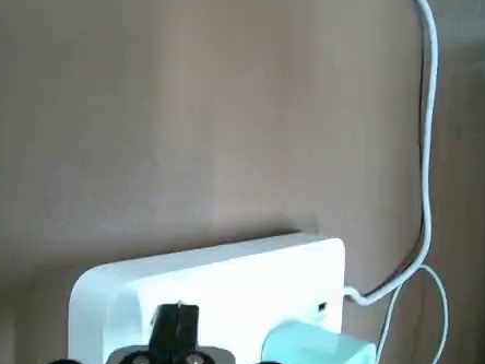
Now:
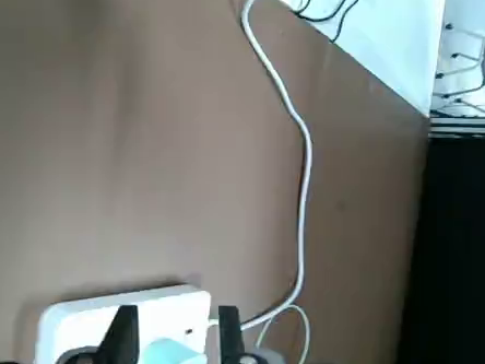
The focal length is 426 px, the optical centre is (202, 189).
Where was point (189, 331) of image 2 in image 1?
[323, 306]
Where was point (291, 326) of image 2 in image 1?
[417, 295]
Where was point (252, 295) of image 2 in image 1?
[380, 250]
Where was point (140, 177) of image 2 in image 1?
[226, 39]
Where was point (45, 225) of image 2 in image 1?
[66, 104]
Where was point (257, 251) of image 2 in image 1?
[381, 188]
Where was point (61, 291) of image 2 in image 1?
[110, 240]
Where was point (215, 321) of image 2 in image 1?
[348, 291]
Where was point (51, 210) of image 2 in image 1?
[76, 73]
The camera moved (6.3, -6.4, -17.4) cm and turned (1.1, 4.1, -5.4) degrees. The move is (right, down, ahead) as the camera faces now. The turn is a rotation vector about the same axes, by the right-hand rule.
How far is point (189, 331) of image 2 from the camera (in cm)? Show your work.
Same point in image 1: (323, 306)
Lens distortion: small
Without the rotation = (323, 306) rotated by (-1.1, -4.1, 5.4) degrees = (280, 322)
Parallax in x = 280 - 189 = 91 px
Pixels from centre = 280 - 202 = 78 px
Depth = (focal length * move right - pixels from centre * move ahead) / parallax = (426 * 6.3 - 78 * (-17.4)) / 91 = (2683.8 - (-1357.2)) / 91 = 4041 / 91 = 44.4 cm
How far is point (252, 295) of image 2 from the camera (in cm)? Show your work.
Same point in image 1: (380, 250)
Lens distortion: small
Without the rotation = (380, 250) rotated by (-1.1, -4.1, 5.4) degrees = (339, 271)
Parallax in x = 339 - 252 = 87 px
Pixels from centre = 339 - 202 = 137 px
Depth = (focal length * move right - pixels from centre * move ahead) / parallax = (426 * 6.3 - 137 * (-17.4)) / 87 = (2683.8 - (-2383.8)) / 87 = 5067.6 / 87 = 58.2 cm
